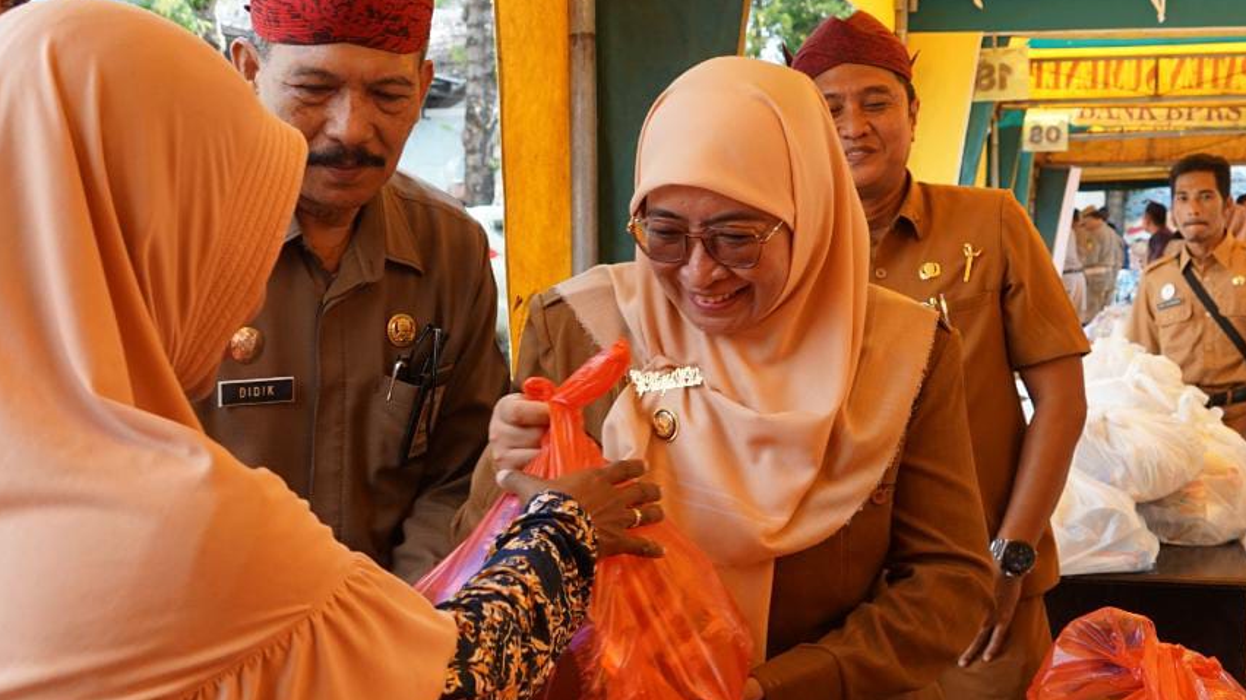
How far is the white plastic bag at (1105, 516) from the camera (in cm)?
401.6
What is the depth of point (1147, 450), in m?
4.180
